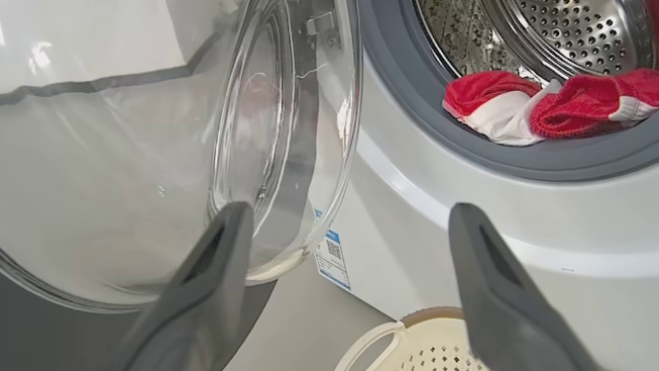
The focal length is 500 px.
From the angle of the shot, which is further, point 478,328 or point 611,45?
point 611,45

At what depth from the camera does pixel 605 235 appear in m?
0.409

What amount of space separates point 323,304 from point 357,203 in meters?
0.246

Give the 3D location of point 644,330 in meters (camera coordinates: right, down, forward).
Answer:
(0.262, 0.120, 0.404)

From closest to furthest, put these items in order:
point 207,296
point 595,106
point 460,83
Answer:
point 207,296, point 595,106, point 460,83

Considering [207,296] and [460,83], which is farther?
[460,83]

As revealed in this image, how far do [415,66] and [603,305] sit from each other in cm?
28.6

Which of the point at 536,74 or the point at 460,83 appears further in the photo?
the point at 536,74

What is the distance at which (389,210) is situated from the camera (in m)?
0.580

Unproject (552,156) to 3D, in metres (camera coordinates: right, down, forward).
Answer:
(0.188, -0.025, 0.412)

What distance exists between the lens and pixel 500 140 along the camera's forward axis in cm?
46.5

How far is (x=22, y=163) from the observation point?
0.208 metres

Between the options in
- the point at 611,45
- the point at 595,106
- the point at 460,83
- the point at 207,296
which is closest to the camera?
the point at 207,296

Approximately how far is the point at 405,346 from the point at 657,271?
0.265m

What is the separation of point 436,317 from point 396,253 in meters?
0.099

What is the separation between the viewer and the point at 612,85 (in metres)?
0.416

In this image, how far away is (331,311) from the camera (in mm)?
780

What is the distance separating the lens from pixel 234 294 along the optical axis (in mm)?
94

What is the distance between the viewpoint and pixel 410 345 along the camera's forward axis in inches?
21.59

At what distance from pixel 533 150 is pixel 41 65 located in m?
0.387

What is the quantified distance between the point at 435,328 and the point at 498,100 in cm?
25.6

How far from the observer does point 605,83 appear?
421mm

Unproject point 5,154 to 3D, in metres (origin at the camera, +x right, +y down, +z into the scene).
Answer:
(-0.134, -0.013, 0.203)
